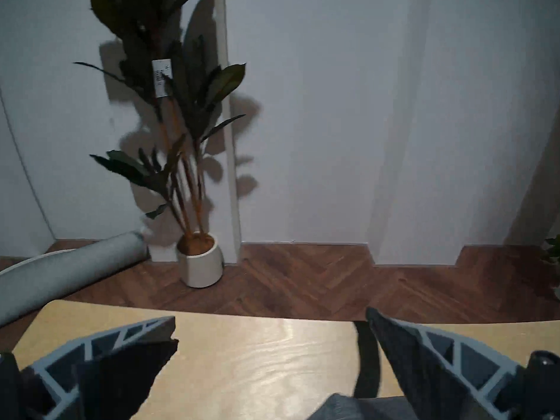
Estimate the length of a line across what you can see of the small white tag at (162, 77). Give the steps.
Actual size ≈ 12.4 cm
Edges: (161, 59), (164, 96)
Apparent size = √((164 − 161)² + (96 − 59)²) = 37 px
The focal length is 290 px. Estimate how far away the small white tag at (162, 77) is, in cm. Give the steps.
Distance from the camera = focal length × actual size / apparent size = 290 × 12.4 / 37 = 97.2 cm
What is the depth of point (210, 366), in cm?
35.0
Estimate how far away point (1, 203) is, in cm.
144.0
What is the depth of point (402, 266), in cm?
162.1
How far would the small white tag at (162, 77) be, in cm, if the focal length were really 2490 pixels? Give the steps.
Distance from the camera = focal length × actual size / apparent size = 2490 × 12.4 / 37 = 834.5 cm
